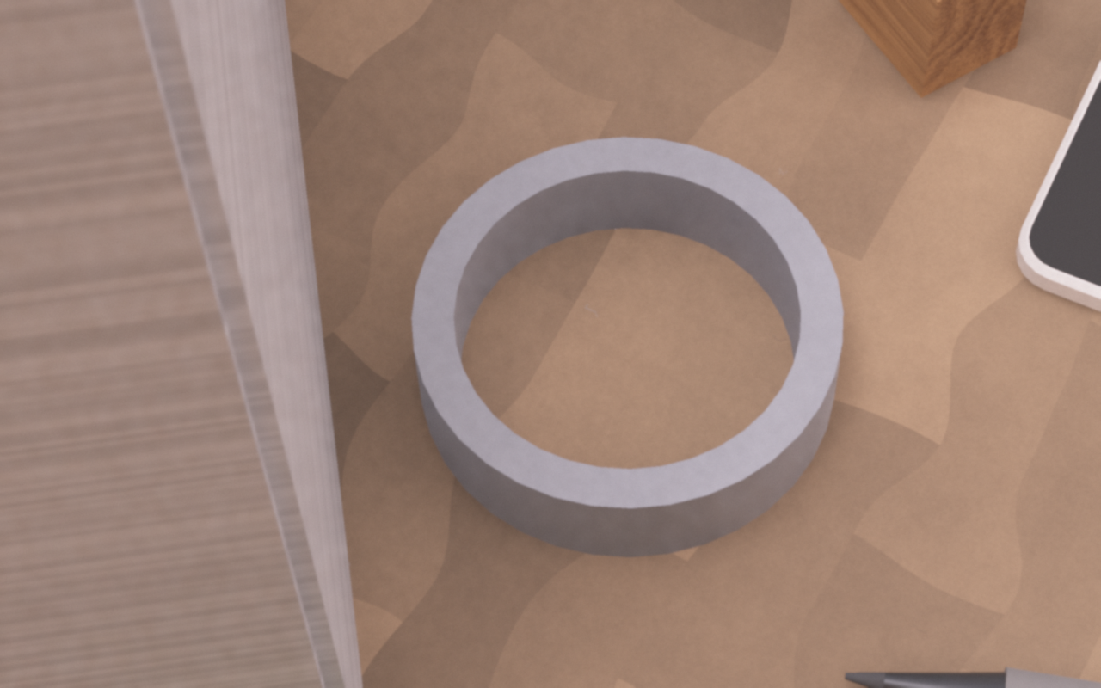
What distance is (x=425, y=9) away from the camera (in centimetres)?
62.2

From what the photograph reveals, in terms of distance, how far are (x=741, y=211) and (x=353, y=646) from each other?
13.3 centimetres

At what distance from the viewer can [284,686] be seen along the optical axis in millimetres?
446

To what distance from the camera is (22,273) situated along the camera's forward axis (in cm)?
32.1

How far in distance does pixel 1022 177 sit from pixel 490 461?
15.3 cm

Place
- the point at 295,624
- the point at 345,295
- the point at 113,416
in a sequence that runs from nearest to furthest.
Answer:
the point at 113,416
the point at 295,624
the point at 345,295

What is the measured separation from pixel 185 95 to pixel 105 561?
0.384 feet

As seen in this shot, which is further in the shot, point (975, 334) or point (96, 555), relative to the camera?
point (975, 334)

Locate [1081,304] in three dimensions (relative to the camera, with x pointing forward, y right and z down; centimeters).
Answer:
(57.3, 12.1, -0.9)

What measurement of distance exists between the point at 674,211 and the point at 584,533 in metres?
0.085

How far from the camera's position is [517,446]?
0.533m

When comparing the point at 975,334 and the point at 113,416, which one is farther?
the point at 975,334

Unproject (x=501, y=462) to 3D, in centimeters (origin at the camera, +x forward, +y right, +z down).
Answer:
(53.1, -1.0, 2.5)

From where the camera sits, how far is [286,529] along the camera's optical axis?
40.1 centimetres

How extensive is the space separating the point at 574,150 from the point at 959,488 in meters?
0.115

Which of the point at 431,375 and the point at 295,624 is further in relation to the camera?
the point at 431,375

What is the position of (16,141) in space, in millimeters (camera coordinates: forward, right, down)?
(297, -63, -24)

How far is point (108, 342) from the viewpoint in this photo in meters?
0.338

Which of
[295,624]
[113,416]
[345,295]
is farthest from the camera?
[345,295]

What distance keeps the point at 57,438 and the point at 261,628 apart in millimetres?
77

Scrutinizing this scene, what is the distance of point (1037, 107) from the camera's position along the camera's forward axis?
603 mm

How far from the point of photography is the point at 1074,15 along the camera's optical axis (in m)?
0.616

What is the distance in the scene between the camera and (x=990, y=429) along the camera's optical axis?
0.559 meters
